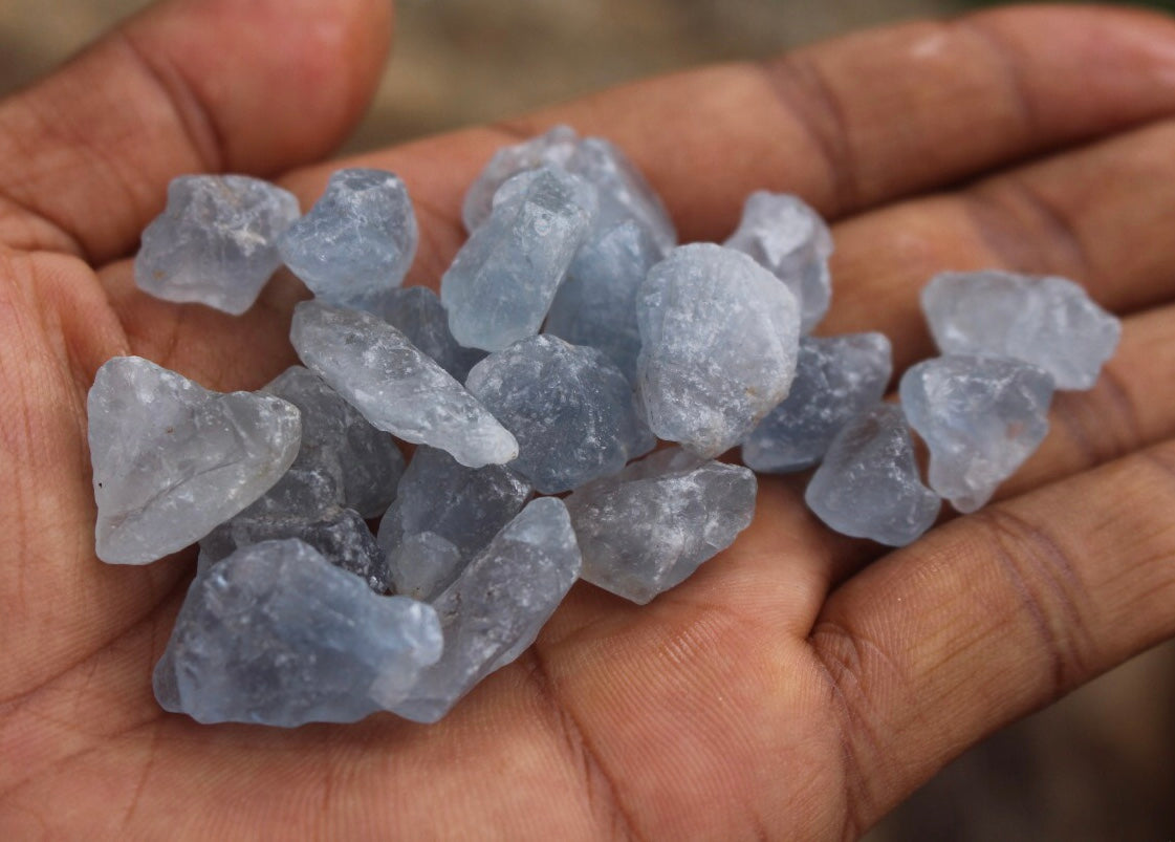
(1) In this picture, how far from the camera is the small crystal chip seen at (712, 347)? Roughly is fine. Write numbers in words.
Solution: sixteen centimetres
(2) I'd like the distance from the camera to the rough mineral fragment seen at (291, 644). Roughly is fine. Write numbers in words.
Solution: fourteen centimetres
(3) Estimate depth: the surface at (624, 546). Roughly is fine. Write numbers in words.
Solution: fifteen centimetres
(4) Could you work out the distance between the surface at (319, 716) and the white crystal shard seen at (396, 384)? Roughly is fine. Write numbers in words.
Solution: three centimetres
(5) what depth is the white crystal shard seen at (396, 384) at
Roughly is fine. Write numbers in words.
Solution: fifteen centimetres
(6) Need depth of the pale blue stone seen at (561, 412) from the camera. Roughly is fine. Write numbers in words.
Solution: sixteen centimetres
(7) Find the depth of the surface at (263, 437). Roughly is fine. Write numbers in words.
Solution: fifteen centimetres
